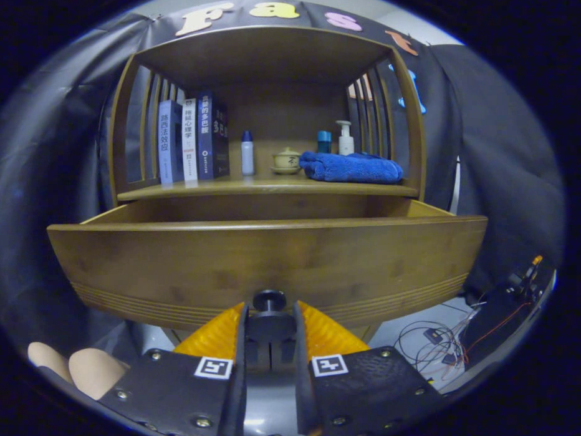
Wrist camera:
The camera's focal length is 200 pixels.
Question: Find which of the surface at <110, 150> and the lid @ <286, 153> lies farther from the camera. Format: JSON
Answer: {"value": "lid @ <286, 153>"}

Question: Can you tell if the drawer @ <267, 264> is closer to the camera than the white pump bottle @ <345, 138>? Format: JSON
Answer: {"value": true}

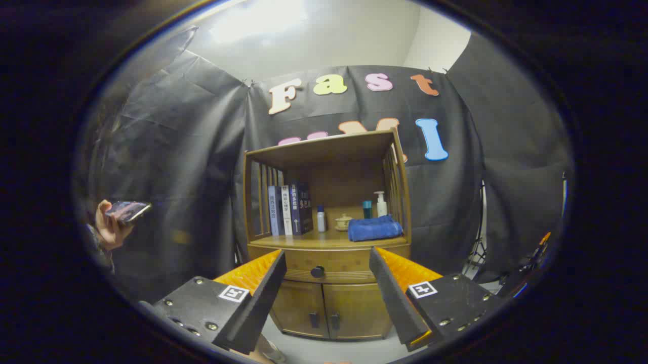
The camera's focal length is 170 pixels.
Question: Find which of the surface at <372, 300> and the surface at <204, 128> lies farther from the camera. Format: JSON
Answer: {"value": "surface at <204, 128>"}

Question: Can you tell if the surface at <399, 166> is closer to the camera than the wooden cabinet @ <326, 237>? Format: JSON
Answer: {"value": true}

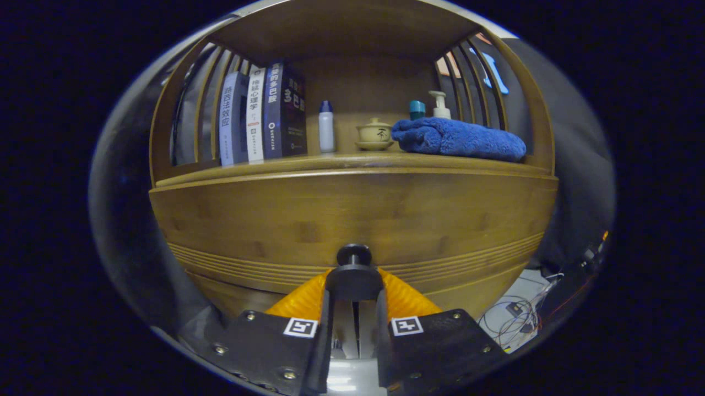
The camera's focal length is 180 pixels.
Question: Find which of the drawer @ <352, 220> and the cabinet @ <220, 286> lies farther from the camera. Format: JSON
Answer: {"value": "cabinet"}

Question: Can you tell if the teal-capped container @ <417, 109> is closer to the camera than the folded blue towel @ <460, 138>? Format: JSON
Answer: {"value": false}

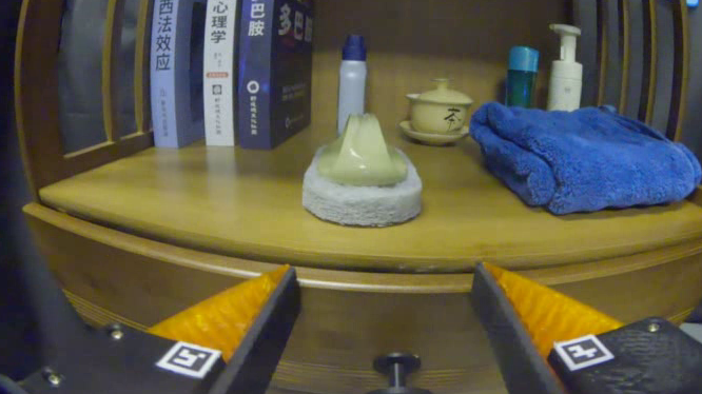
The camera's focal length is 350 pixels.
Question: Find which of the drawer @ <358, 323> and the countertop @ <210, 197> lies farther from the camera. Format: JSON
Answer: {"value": "countertop"}

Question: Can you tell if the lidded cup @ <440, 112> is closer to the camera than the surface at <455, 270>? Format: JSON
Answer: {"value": false}

